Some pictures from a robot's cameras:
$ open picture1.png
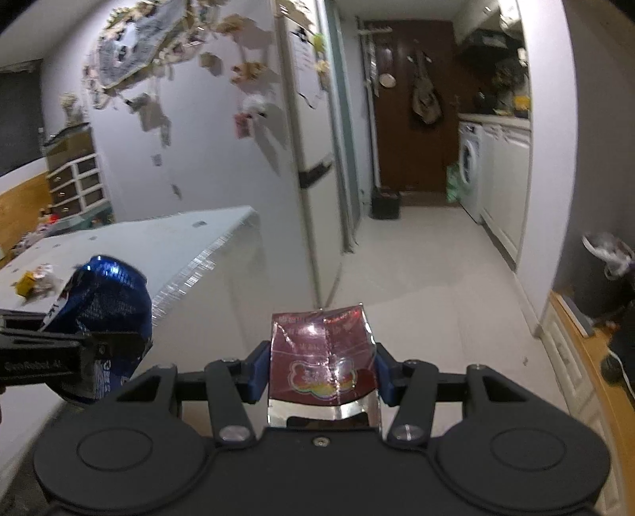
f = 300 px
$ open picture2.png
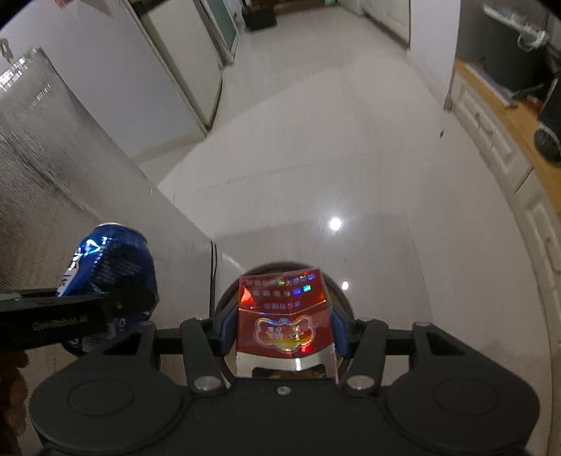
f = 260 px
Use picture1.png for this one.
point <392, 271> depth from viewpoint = 177.5 cm
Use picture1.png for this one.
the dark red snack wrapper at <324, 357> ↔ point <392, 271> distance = 170.1 cm
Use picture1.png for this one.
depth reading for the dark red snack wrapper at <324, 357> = 12.5 cm
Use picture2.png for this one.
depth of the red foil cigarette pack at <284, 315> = 12.3 cm
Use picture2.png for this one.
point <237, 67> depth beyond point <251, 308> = 122.6 cm
